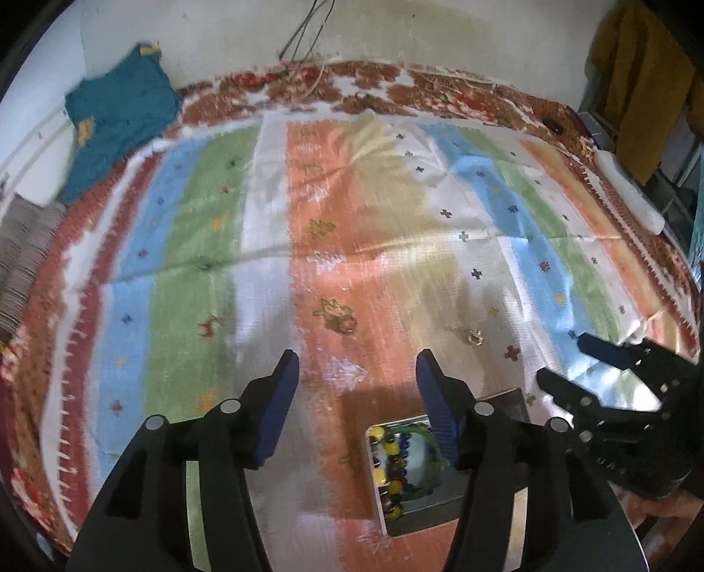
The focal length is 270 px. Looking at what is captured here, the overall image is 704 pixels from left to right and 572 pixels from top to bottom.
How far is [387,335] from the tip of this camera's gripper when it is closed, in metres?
0.153

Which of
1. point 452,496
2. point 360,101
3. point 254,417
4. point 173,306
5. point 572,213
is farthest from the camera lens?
point 360,101

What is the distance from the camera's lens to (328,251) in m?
0.325

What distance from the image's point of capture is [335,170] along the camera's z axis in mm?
417

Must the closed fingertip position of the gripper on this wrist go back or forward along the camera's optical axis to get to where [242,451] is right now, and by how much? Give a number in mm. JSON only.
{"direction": "back", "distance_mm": 69}

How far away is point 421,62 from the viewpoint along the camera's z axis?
68.3 cm

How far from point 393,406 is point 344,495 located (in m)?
0.098

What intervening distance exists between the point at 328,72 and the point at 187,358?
2.828 ft

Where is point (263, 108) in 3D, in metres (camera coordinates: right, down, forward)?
(-0.238, -0.464, 0.545)

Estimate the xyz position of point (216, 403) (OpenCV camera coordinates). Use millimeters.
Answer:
(-134, 108, 217)

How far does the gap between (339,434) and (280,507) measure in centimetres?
9.0

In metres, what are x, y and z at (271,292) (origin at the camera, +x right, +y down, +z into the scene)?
(-0.093, 0.002, 0.285)

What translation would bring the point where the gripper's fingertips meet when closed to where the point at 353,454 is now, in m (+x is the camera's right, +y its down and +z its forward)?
(-0.003, 0.113, 0.080)

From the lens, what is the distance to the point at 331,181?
1.313ft

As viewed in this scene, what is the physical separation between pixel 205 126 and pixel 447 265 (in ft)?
2.106

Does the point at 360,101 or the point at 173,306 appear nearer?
the point at 173,306

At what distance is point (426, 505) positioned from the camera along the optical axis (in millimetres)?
184

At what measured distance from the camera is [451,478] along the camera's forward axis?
199 millimetres

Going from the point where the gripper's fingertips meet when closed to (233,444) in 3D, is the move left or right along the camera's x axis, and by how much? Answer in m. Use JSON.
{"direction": "left", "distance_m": 0.035}

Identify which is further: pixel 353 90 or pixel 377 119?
pixel 353 90

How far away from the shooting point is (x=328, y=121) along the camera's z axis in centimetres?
51.3

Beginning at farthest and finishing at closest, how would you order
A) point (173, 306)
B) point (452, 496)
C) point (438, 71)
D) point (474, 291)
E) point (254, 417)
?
1. point (438, 71)
2. point (474, 291)
3. point (173, 306)
4. point (452, 496)
5. point (254, 417)

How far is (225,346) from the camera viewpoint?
25.0 cm

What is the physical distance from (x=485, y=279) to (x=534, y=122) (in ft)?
2.726

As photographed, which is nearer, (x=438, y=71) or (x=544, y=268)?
(x=544, y=268)

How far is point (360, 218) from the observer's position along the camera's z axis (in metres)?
0.362

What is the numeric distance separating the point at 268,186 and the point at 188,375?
29.2 cm
